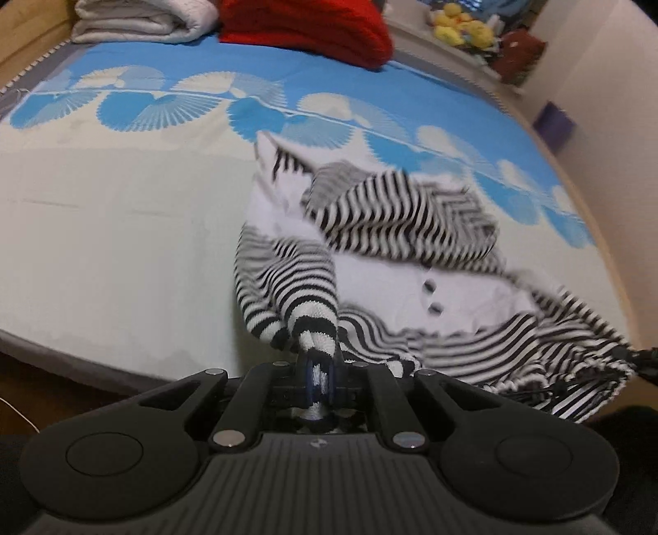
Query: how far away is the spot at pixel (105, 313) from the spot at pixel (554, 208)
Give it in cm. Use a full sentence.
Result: The spot at pixel (554, 208) and the spot at pixel (105, 313) are 115.3 centimeters apart.
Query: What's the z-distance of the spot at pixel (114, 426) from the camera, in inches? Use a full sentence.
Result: In this image, the depth of the spot at pixel (114, 426) is roughly 2.1 inches.
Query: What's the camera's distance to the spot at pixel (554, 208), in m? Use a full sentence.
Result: The spot at pixel (554, 208) appears at a camera distance of 0.779 meters.
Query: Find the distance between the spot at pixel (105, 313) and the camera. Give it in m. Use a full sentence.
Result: The estimated depth of the spot at pixel (105, 313) from the camera is 0.285 meters.
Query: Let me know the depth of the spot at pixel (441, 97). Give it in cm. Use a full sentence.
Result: The distance between the lens and the spot at pixel (441, 97) is 92.1 centimeters.
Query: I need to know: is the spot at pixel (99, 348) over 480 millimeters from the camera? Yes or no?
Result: no
